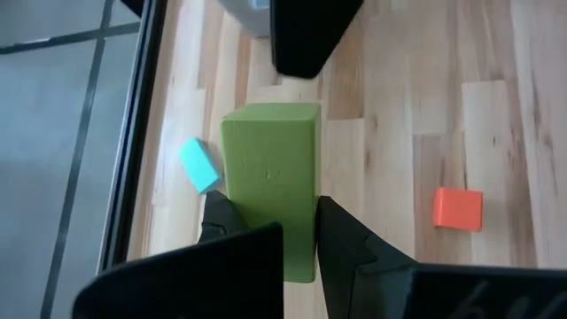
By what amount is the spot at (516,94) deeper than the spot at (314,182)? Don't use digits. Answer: six inches
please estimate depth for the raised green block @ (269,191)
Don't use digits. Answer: three inches
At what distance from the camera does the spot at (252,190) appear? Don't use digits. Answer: three inches
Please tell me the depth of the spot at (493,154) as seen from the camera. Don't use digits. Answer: nine inches
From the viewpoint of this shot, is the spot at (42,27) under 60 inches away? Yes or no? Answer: no
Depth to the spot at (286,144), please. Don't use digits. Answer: three inches
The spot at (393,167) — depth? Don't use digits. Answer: ten inches
